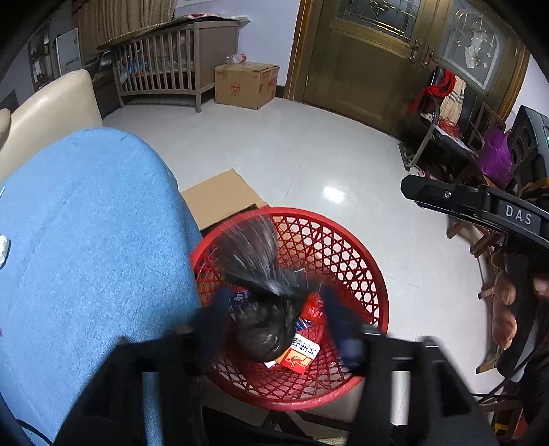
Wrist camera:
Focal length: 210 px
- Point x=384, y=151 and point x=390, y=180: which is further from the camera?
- Point x=384, y=151.
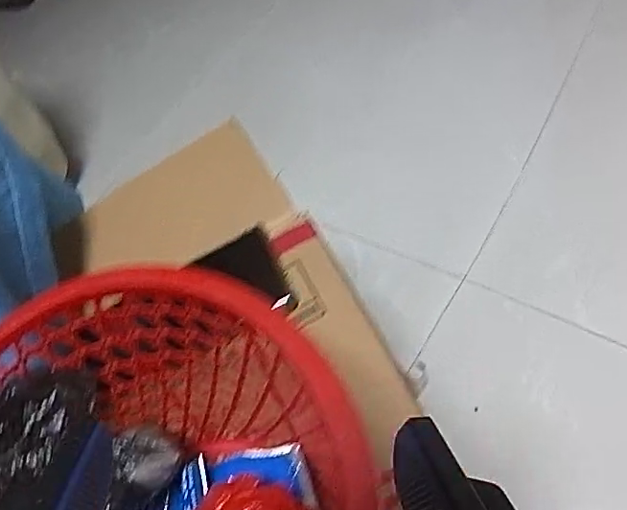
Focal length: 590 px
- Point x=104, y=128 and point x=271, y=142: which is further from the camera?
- Point x=104, y=128.
